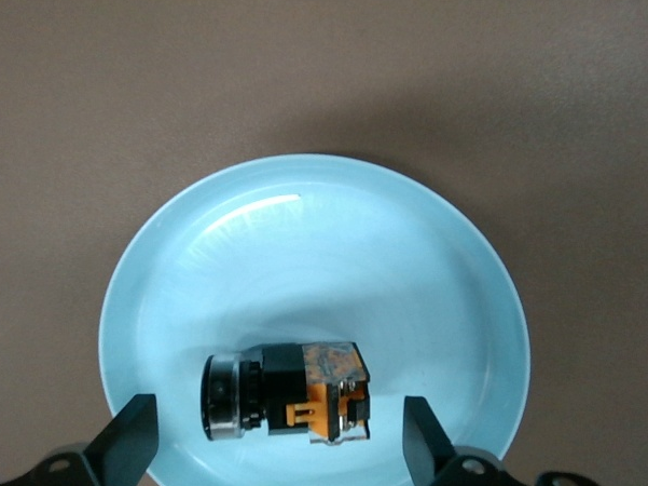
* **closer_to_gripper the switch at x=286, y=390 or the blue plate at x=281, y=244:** The switch.
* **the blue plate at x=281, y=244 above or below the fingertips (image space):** Above.
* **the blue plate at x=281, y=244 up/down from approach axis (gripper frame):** Up: 6.7 cm.
